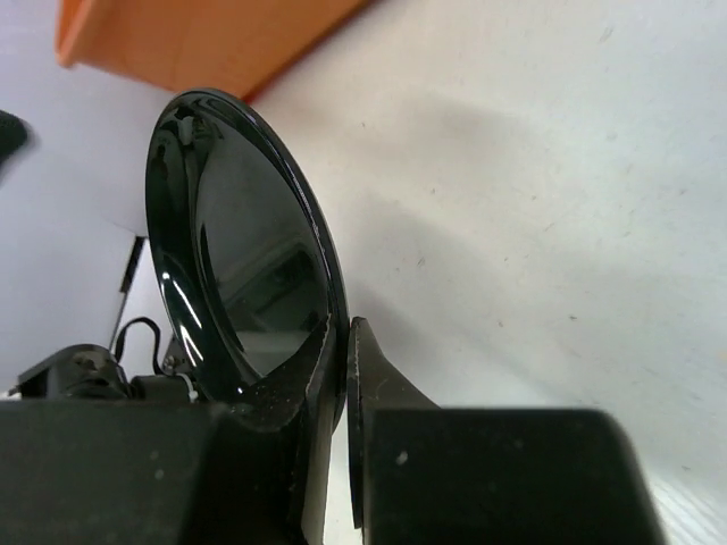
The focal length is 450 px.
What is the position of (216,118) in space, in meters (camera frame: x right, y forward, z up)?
(-0.057, 0.170, 0.062)

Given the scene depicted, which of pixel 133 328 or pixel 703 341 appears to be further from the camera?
pixel 133 328

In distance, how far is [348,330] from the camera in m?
0.132

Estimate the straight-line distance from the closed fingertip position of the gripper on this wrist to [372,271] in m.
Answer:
0.160

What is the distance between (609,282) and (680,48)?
104 millimetres

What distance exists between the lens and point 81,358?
390 mm

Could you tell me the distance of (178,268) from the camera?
23.1cm

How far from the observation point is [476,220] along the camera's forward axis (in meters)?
0.252

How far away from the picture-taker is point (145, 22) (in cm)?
33.5

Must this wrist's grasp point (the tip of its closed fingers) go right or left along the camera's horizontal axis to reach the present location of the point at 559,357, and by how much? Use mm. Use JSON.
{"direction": "right", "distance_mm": 98}

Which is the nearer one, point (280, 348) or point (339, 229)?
point (280, 348)

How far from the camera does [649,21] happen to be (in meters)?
0.199

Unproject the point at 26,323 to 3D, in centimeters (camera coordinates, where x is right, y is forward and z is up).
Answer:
(-48.6, 63.3, -6.3)

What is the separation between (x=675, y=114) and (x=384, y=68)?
0.663 ft

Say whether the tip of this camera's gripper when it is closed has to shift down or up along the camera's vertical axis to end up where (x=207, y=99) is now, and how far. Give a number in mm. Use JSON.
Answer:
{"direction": "up", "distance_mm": 83}

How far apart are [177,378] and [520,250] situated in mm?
368

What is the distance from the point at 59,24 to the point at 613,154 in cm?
49.7

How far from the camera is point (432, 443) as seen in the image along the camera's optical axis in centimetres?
3.1

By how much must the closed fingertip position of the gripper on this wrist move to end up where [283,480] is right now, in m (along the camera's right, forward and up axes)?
(-0.003, -0.097, -0.007)

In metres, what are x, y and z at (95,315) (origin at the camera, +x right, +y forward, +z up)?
(-0.419, 0.689, -0.056)

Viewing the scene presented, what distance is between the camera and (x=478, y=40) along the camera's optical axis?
0.877ft

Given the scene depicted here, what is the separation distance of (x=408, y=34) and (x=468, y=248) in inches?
6.65

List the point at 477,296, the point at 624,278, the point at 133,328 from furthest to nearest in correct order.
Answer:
the point at 133,328
the point at 477,296
the point at 624,278

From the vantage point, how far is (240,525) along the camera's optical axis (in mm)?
41

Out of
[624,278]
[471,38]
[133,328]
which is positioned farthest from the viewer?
[133,328]

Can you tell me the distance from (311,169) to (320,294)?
22.3 cm
